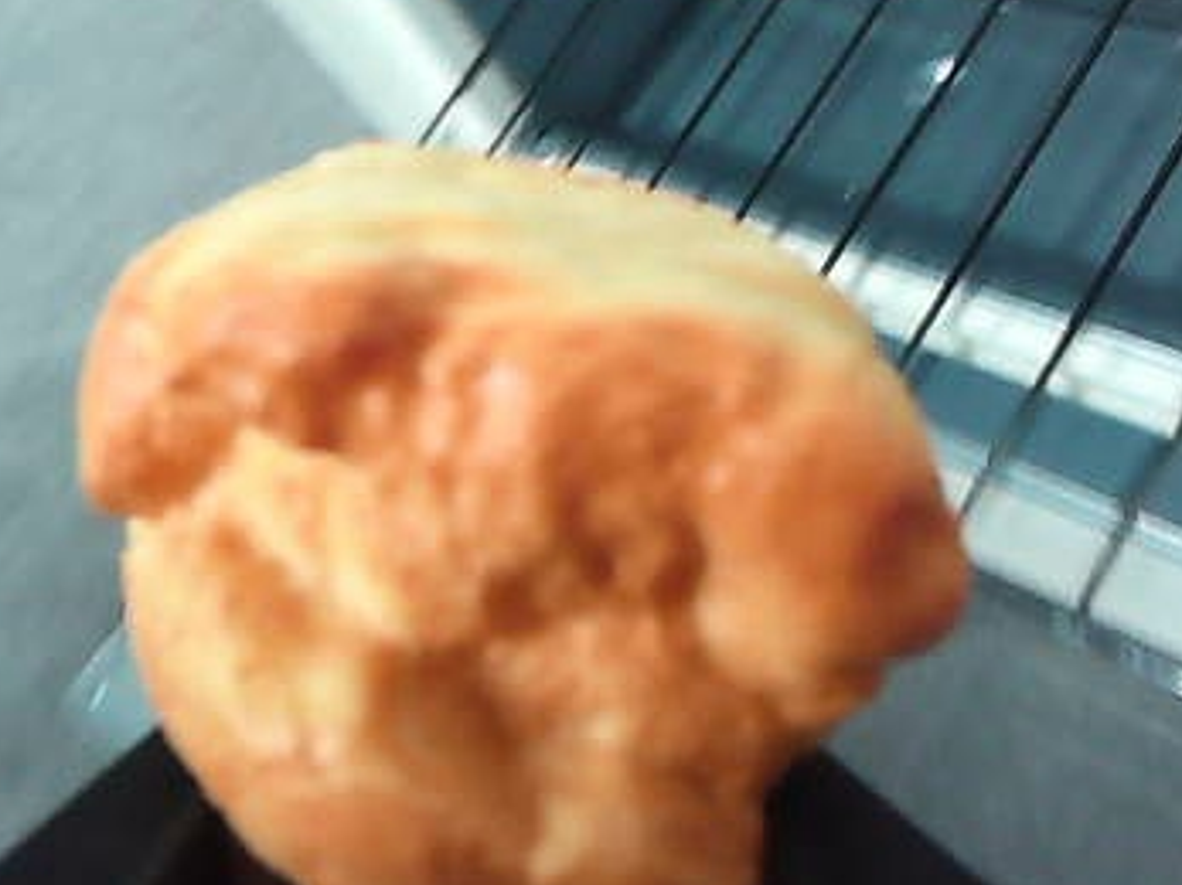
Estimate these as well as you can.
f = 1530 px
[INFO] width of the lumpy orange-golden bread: 4.5 cm.
